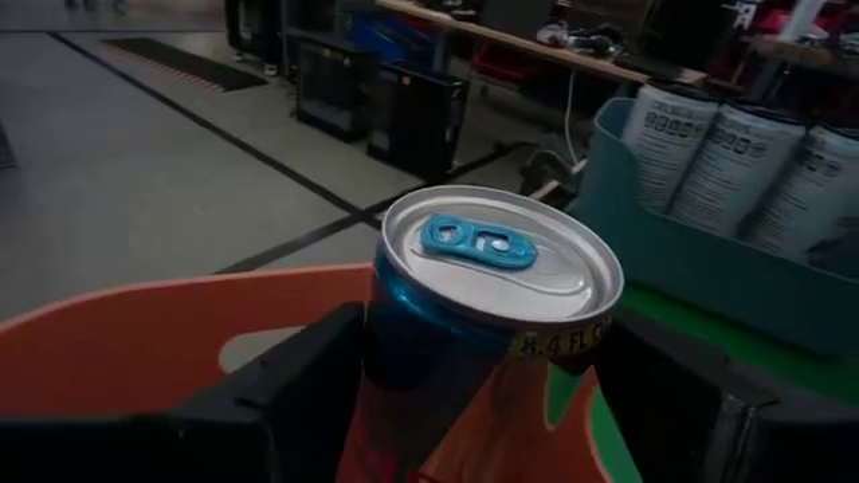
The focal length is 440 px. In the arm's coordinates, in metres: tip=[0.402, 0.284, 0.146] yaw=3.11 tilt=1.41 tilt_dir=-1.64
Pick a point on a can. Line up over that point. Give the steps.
Can: at (486, 290)
Going straight down, the gripper lands at: (472, 321)
Gap right in the picture ≈ -0.003 m
Gap up in the picture ≈ -0.016 m, after correcting for the viewing angle (in raw pixels, the point is above the landing spot)
Picture right, in the arm's axes = (cos(yaw), sin(yaw)) = (cos(3.11), sin(3.11)) = (-1.000, 0.032)
Picture up, in the arm's axes = (-sin(yaw), cos(yaw)) = (-0.032, -1.000)
Move = gap right × picture right + gap up × picture up = -0.003 × (-1.000, 0.032) + (-0.016) × (-0.032, -1.000) = (0.004, 0.016) m
New position = tip + move = (0.402, 0.284) + (0.004, 0.016) = (0.406, 0.300) m
Distance to move = √(0.004² + 0.016²) = 0.016 m
Lined up before moving (within 0.02 m)? 0.016 < 0.02, so yes
